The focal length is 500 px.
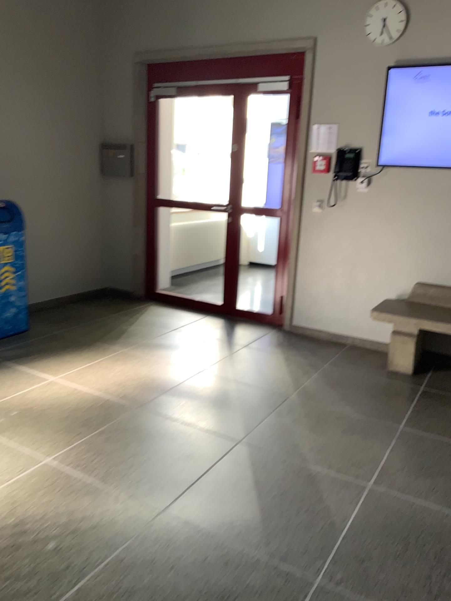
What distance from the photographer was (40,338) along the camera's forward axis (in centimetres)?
411

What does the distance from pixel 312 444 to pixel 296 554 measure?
84cm

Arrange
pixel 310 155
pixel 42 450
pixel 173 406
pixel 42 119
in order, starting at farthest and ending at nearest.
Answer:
pixel 42 119 > pixel 310 155 > pixel 173 406 > pixel 42 450

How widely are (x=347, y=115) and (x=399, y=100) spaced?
0.42 metres

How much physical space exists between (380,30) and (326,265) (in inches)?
72.1

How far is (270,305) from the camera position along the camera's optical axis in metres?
4.88

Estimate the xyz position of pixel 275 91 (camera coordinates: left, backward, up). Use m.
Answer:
(-0.42, -4.39, 1.81)

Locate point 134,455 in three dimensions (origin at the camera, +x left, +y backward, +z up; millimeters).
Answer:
(462, -2514, -782)

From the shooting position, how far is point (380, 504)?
2217 millimetres

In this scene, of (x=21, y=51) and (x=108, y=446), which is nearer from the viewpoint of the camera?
(x=108, y=446)

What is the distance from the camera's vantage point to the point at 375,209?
159 inches

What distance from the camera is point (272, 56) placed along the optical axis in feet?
14.0

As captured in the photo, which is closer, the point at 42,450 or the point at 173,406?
the point at 42,450

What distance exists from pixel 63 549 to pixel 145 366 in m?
1.82

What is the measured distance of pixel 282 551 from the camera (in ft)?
6.30

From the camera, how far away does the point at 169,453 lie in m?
2.55

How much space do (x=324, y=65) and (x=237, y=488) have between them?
3.33 m

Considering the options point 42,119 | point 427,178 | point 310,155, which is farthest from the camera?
point 42,119

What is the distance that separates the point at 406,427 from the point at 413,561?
1099mm

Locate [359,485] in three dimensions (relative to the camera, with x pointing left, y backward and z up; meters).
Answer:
(-0.62, -2.35, -0.87)

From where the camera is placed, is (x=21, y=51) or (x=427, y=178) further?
(x=21, y=51)

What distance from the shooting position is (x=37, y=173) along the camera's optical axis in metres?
4.75

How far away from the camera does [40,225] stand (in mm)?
4836
